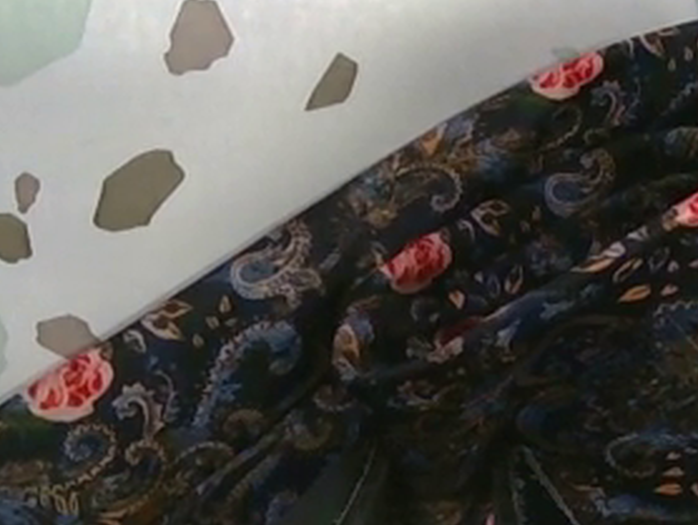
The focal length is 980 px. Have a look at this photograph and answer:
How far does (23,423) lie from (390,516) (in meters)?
0.053

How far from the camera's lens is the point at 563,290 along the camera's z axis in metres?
0.119

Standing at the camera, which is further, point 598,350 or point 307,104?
point 307,104

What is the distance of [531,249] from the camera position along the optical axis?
0.153m

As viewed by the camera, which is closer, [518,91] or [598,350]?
[598,350]

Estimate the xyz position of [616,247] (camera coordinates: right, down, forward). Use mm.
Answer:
(32, -2, 115)

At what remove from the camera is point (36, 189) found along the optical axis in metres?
0.138

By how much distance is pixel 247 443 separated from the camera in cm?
14.7

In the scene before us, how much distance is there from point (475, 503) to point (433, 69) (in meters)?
0.067

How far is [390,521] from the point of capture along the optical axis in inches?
5.75

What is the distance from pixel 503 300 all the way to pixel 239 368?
0.040 m

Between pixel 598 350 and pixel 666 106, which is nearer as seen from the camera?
pixel 598 350

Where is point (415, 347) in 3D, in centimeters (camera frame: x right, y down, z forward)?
(1.0, 1.3, 14.4)

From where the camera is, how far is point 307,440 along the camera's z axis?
14.7cm

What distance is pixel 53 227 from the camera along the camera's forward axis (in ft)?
0.459

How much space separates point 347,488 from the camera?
12.2cm

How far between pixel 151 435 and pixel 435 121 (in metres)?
0.064

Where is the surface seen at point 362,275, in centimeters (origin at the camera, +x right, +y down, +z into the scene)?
(0.2, 0.2, 15.1)

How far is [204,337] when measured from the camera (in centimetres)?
14.4

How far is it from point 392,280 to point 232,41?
4.1 centimetres
